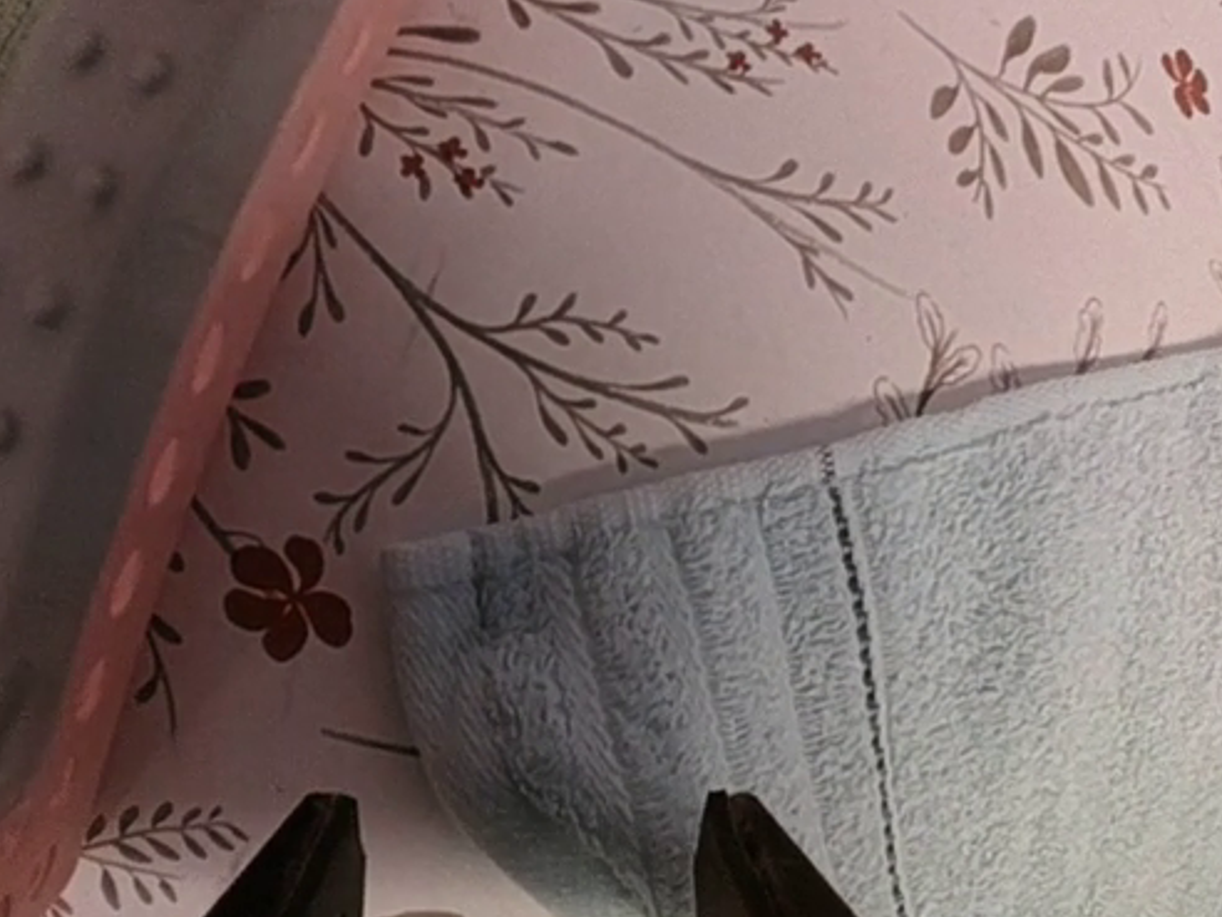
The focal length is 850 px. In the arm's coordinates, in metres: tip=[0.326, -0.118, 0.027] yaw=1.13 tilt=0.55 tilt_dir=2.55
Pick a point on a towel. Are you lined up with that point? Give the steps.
Towel: pixel (1002, 642)
Going straight down, the gripper lands at: (518, 780)
Gap right in the picture ≈ 0.080 m
Gap up in the picture ≈ 0.016 m
Picture right, in the arm's axes = (cos(yaw), sin(yaw)) = (cos(1.13), sin(1.13)) = (0.427, 0.904)
Picture up, in the arm's axes = (-sin(yaw), cos(yaw)) = (-0.904, 0.427)
Move = gap right × picture right + gap up × picture up = 0.080 × (0.427, 0.904) + 0.016 × (-0.904, 0.427) = (0.020, 0.079) m
Target = tip + move = (0.326, -0.118) + (0.020, 0.079) = (0.346, -0.039) m
Length of the move = √(0.020² + 0.079²) = 0.081 m
Lined up (within 0.02 m)? 0.081 ≥ 0.02, so no
